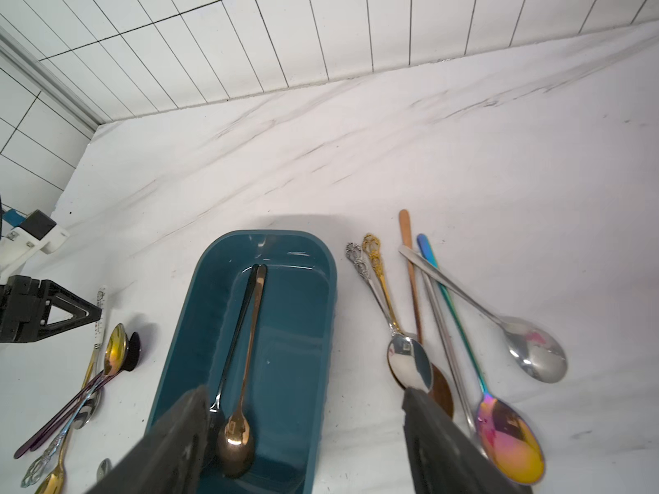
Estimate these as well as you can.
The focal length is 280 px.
200 mm — is the point at column 27, row 355 closer than that to the camera?
no
From this vantage point, how far off is the point at column 451, row 128 in mm? No need to be exact. Number only.
377
Which lies at a shorter distance from the camera: the point at column 559, row 36 or the point at column 87, row 403?
point at column 87, row 403
I'm wondering how far the point at column 221, row 89 is from the point at column 203, row 382. I need it in mm. No need to be exact. Number only.
502
Is distance camera to the point at column 221, row 89 smaller than 1000 mm?
yes
